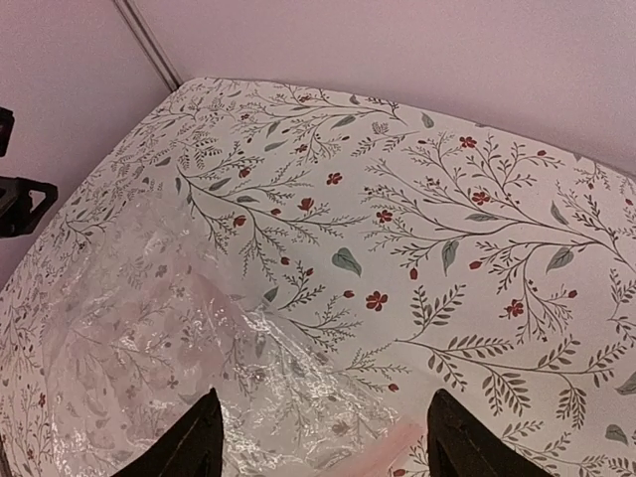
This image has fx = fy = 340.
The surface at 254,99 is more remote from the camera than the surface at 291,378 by 25 cm.
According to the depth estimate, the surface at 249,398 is 24 cm from the camera.
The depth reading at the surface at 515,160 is 29 cm.
